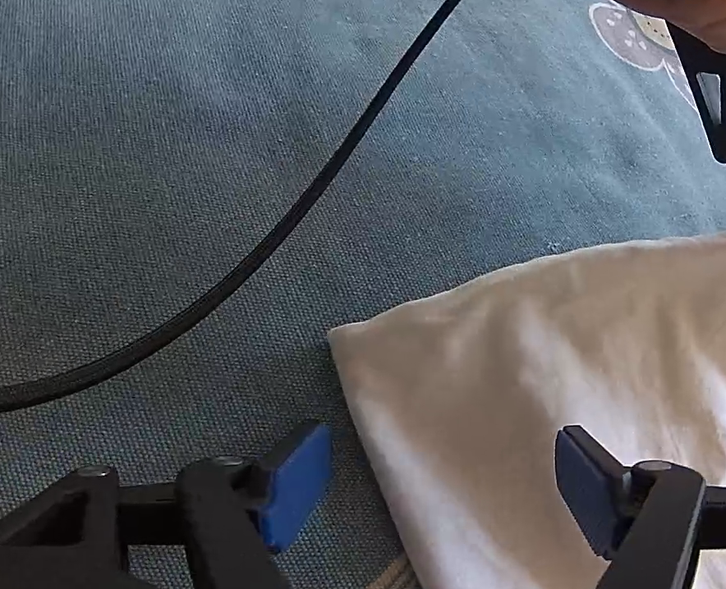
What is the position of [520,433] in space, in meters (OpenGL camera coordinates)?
(0.047, -0.042, -0.177)

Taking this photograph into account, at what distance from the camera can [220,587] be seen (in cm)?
6.4

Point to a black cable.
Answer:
(301, 198)

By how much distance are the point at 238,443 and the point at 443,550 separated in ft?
0.21

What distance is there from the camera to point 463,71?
0.27 meters

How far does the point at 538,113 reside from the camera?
0.27m

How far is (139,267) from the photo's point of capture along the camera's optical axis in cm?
17.2

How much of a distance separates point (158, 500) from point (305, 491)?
33mm

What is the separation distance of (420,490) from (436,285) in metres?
0.07

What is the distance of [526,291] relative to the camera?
7.55 inches

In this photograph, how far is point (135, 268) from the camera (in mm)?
171

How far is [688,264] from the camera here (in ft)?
0.68

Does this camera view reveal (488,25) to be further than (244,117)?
Yes

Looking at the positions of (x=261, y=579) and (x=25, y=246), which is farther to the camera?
(x=25, y=246)

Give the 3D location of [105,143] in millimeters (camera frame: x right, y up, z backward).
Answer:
(-86, 49, -185)

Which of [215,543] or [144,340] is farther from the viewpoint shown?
[144,340]

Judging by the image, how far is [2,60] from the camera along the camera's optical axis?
182mm

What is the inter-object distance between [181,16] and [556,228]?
17.5cm
